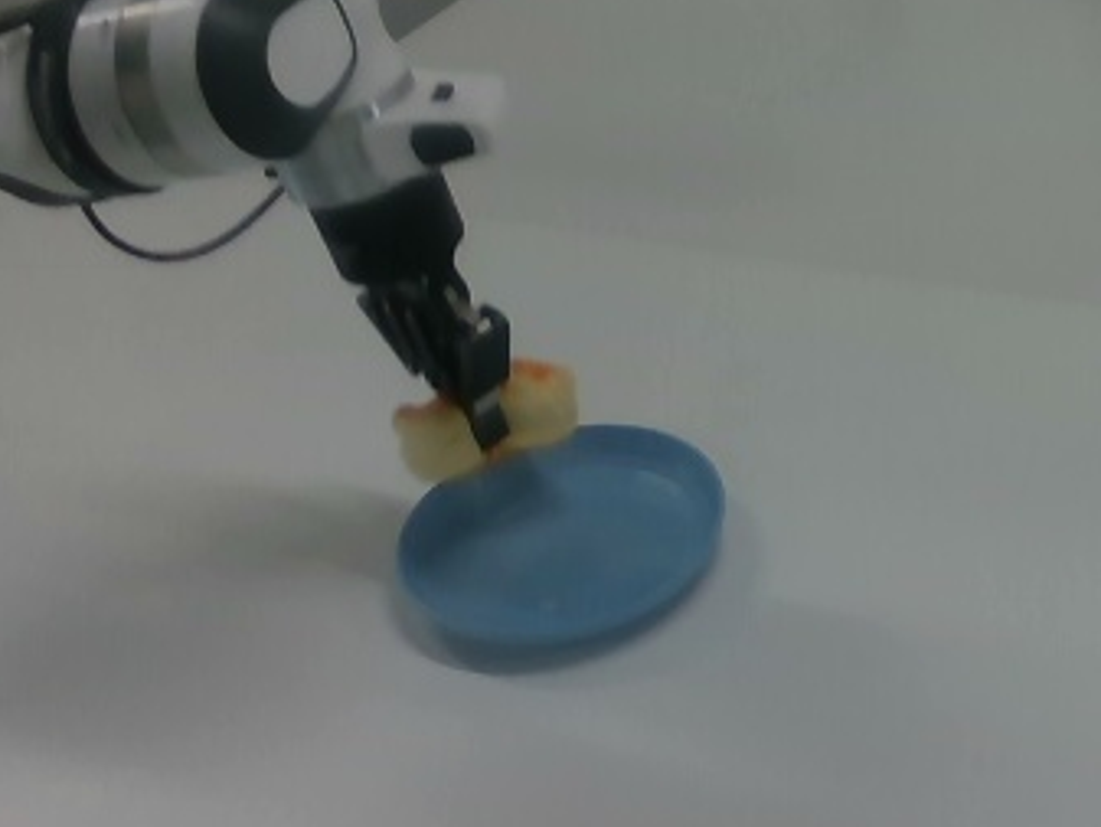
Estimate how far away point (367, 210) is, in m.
1.08
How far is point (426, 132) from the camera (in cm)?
105.0
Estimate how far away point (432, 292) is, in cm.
110.2
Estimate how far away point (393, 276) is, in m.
1.09
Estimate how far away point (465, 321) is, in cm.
110.1
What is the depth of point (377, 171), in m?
1.05
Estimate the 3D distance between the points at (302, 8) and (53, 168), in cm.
14.6
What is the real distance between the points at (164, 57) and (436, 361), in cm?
26.2
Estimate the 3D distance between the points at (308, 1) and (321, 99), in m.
0.05
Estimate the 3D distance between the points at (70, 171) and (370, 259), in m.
0.17
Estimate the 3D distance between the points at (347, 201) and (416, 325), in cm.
8.4
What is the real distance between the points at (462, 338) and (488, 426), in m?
0.09
